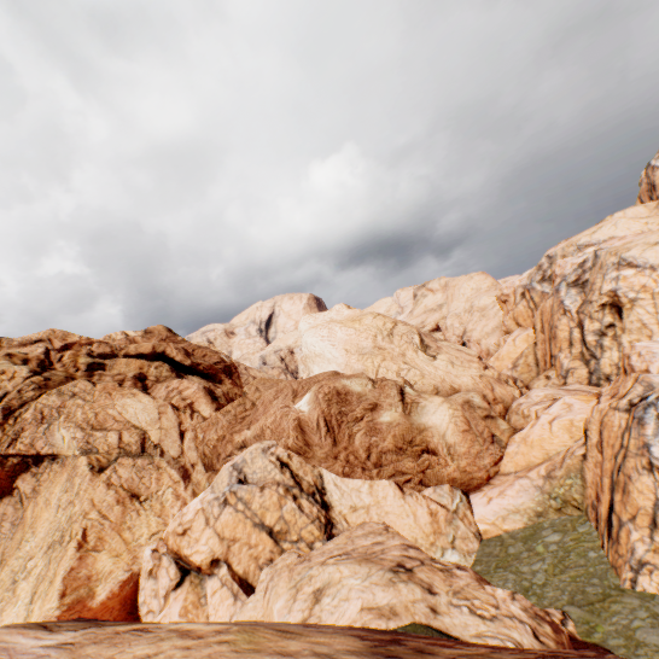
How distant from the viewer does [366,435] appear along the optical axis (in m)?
28.5

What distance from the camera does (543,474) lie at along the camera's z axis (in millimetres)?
25142

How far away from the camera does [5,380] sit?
30902 millimetres

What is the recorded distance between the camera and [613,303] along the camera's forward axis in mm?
35560

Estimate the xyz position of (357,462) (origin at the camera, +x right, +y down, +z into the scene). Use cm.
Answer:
(203, 991, 2786)

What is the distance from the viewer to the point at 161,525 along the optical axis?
88.6 ft

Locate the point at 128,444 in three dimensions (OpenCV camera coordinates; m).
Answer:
(-16.55, 9.61, 30.64)

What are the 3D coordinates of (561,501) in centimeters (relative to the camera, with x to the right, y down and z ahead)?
(1445, 1086, 2404)

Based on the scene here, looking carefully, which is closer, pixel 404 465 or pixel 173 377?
pixel 404 465

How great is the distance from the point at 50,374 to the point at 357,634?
133 feet

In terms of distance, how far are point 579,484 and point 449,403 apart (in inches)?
386

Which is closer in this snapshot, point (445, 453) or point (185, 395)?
point (445, 453)

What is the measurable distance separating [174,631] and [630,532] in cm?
2163

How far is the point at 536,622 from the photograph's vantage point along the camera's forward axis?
5.35 metres

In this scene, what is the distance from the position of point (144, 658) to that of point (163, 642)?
161 millimetres

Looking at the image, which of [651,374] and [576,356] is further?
[576,356]

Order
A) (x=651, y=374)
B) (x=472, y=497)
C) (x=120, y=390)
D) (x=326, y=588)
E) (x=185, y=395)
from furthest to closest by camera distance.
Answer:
(x=185, y=395) → (x=120, y=390) → (x=472, y=497) → (x=651, y=374) → (x=326, y=588)

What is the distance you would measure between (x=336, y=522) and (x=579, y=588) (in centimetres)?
1338

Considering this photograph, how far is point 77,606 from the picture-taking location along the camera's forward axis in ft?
72.7

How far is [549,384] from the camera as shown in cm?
4118

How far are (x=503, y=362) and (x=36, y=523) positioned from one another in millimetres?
57116

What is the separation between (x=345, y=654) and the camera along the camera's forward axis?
2363 mm

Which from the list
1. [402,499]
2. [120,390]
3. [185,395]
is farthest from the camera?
[185,395]
